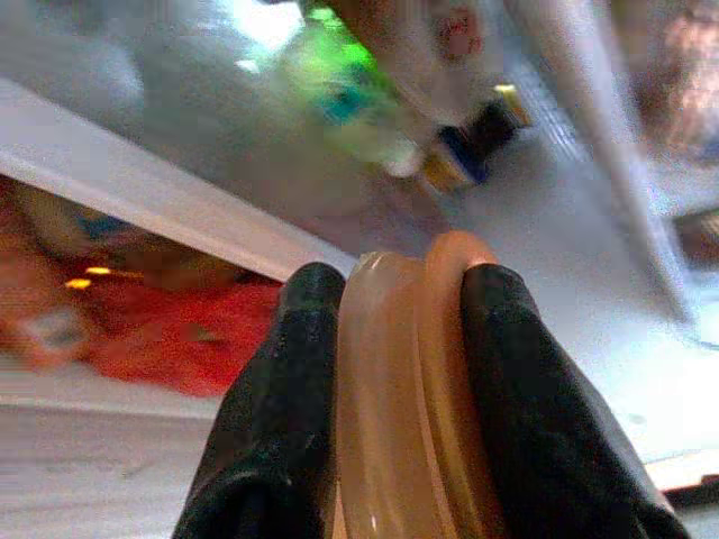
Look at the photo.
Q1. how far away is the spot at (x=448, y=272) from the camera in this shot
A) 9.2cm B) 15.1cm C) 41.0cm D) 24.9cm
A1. A

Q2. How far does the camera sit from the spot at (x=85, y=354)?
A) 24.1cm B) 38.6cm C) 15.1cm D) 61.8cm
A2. B

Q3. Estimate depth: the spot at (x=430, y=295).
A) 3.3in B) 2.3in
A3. A

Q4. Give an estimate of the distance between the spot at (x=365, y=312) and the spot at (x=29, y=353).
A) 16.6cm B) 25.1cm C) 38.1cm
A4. C

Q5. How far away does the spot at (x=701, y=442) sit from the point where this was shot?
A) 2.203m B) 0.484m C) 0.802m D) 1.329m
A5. B

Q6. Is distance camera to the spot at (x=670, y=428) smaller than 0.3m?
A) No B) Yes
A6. A

